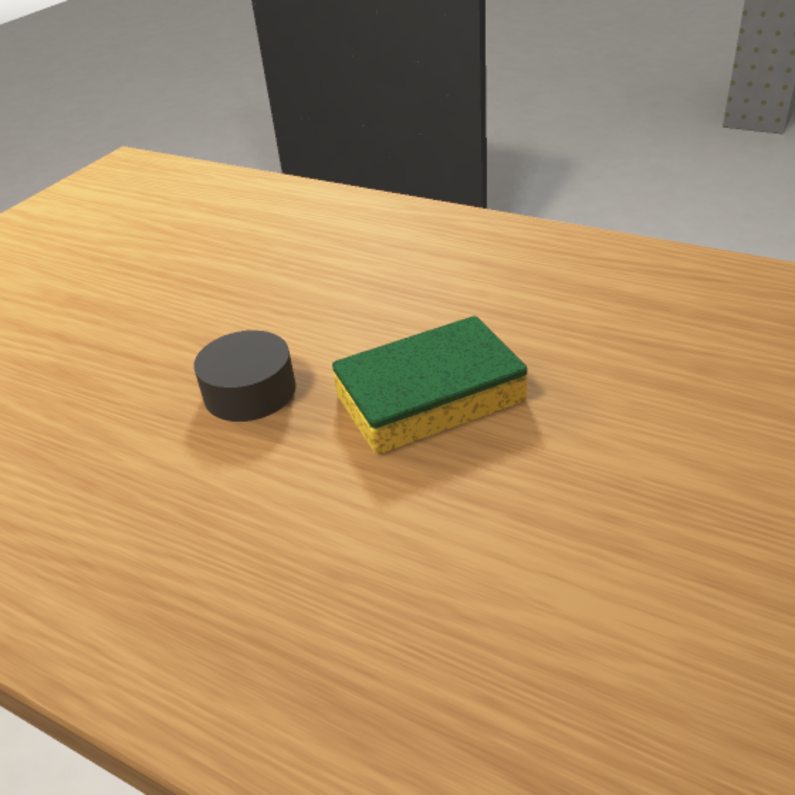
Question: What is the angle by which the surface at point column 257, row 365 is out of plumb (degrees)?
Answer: Approx. 90 deg.

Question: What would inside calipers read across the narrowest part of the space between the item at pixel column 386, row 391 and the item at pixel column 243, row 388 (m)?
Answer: Approx. 0.028 m.

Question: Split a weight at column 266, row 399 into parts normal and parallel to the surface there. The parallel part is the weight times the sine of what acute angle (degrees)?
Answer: Approx. 90 deg.

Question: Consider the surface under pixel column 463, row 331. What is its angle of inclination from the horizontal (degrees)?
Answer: Approx. 0 deg.

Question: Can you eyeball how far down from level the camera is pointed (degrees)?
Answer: Approx. 39 deg.

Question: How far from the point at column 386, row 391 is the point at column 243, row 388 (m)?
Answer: Approx. 0.087 m.

